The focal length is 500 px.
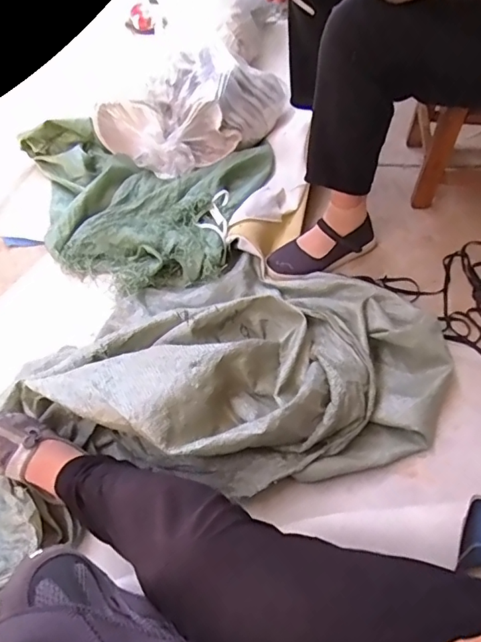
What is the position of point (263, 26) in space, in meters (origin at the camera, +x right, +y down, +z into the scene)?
(0.080, -1.020, 1.724)

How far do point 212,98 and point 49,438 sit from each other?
0.80 meters

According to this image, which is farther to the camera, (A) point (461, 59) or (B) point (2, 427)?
(A) point (461, 59)

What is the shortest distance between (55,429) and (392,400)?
520 mm

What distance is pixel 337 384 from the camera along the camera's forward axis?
725 mm

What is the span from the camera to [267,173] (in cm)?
117.6

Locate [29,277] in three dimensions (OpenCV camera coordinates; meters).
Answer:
(-0.456, -0.095, 1.078)

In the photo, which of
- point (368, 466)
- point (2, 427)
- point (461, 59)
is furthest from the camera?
point (461, 59)

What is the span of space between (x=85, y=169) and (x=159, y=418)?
811 mm

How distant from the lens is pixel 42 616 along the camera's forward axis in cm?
32.4

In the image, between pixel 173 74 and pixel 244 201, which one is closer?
pixel 244 201

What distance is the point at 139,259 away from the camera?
1022 mm

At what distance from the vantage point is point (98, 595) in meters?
0.39

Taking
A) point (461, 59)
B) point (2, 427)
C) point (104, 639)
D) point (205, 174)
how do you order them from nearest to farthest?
point (104, 639)
point (2, 427)
point (461, 59)
point (205, 174)

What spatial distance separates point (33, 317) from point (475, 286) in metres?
0.89

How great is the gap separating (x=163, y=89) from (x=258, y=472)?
2.984 feet

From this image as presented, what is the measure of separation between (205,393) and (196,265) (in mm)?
342

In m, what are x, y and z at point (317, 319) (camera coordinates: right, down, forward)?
(0.128, -0.003, 0.828)

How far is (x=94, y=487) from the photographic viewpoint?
60.9 centimetres

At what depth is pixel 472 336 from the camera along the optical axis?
899 mm

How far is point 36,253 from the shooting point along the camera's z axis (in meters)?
1.12

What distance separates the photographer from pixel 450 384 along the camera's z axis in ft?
2.78

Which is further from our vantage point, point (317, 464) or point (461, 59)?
point (461, 59)
